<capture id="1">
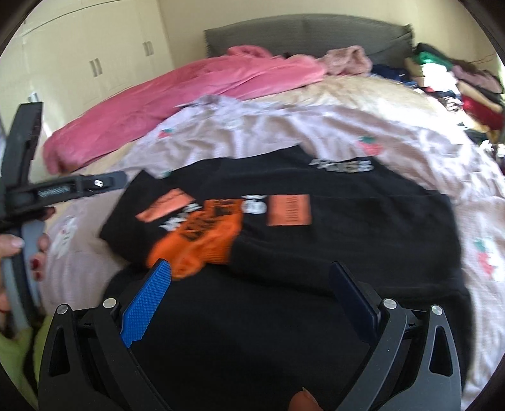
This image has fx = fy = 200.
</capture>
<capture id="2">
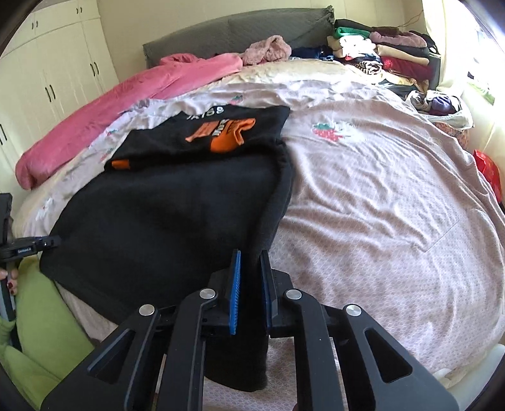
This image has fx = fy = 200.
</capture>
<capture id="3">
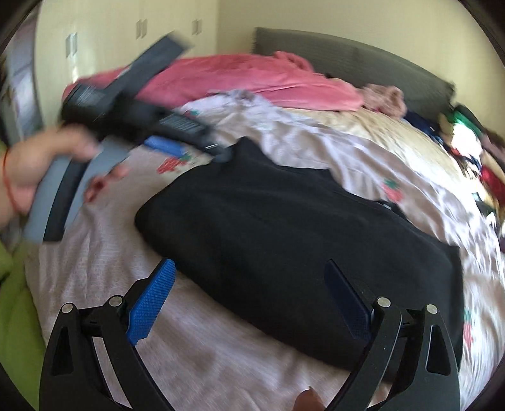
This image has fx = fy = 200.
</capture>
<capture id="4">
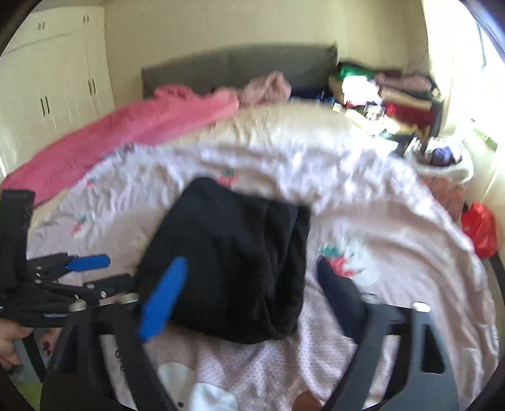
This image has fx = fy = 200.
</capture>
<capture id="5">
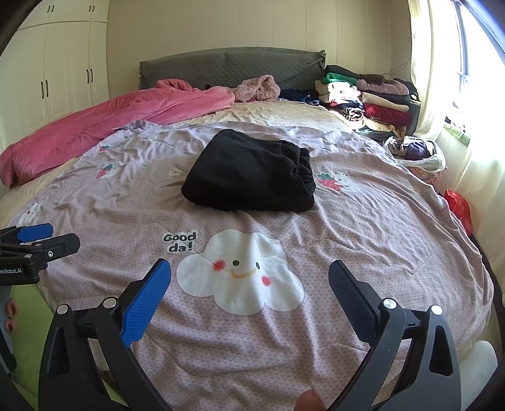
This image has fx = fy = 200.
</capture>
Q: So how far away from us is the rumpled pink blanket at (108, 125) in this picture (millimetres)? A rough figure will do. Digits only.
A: 734
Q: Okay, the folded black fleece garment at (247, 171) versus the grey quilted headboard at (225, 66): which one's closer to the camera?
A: folded black fleece garment
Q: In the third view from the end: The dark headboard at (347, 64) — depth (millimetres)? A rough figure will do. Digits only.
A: 1332
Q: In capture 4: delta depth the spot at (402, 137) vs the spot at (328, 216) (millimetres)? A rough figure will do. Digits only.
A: 806
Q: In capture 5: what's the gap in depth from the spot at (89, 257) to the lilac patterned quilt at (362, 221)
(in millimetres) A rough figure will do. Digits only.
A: 68
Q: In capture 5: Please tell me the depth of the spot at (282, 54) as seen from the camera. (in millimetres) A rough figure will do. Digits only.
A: 1642
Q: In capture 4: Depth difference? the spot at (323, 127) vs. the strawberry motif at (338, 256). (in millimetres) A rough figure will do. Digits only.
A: 571
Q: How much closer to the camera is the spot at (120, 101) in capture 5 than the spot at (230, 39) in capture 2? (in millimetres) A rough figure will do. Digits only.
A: 490
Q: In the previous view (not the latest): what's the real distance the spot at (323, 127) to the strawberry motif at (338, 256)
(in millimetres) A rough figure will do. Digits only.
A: 749
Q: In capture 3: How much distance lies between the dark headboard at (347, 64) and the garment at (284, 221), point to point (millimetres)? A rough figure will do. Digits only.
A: 1951
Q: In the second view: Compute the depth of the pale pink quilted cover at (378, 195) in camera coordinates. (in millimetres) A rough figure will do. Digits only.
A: 188
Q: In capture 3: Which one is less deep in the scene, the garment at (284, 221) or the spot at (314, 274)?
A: spot at (314, 274)
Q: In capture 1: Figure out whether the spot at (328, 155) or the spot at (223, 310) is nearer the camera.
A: spot at (223, 310)
